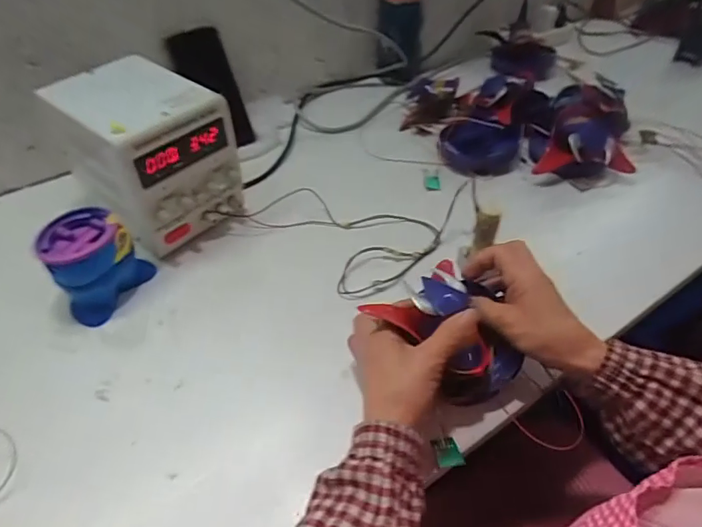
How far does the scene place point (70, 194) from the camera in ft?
2.00

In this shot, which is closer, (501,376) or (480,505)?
(501,376)

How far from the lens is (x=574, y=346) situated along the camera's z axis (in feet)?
1.29

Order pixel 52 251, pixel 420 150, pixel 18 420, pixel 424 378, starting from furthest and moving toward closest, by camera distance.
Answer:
pixel 420 150
pixel 52 251
pixel 18 420
pixel 424 378

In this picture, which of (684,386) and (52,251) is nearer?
(684,386)

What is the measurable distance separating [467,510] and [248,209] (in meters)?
0.47

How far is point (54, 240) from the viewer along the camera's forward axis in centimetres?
49.1

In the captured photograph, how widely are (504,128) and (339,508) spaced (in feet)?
1.84

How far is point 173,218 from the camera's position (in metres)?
0.53

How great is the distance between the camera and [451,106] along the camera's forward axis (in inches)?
30.43

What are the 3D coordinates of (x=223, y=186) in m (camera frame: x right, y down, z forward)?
(-0.147, -0.088, 0.575)

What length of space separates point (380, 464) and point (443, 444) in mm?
97

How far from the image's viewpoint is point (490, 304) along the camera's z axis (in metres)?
0.44

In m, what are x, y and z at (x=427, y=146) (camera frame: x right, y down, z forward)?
(0.109, -0.167, 0.717)

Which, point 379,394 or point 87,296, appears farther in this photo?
point 87,296

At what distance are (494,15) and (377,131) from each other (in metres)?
0.36

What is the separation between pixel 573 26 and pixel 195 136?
0.87 metres

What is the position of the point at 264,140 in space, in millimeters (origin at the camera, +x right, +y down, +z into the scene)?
(-123, -176, 716)

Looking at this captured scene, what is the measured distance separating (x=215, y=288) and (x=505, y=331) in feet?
1.00

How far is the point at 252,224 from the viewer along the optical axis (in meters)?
0.60

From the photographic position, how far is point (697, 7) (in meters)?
0.92

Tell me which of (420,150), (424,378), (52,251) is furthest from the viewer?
(420,150)

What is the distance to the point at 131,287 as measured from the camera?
0.54 meters
